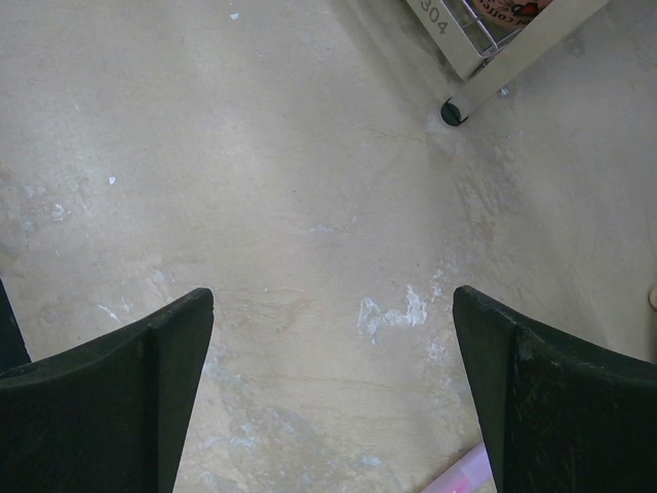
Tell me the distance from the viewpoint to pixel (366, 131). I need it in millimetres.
Estimated at 335 mm.
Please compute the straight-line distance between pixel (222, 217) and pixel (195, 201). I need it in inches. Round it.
Best guess: 1 in.
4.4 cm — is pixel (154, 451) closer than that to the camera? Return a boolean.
false
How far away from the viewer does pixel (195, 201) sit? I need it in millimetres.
Estimated at 314 mm.
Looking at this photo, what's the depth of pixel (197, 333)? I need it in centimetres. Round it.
13 cm.
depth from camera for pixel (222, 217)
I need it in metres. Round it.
The depth is 0.32 m.
